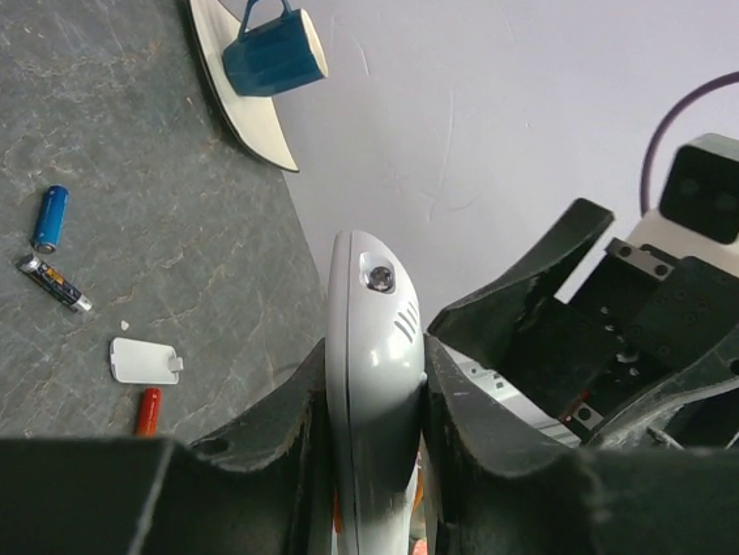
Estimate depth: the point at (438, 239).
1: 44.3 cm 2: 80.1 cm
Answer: 2
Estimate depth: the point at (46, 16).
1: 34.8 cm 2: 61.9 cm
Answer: 1
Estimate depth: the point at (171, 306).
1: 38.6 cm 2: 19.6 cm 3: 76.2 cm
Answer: 1
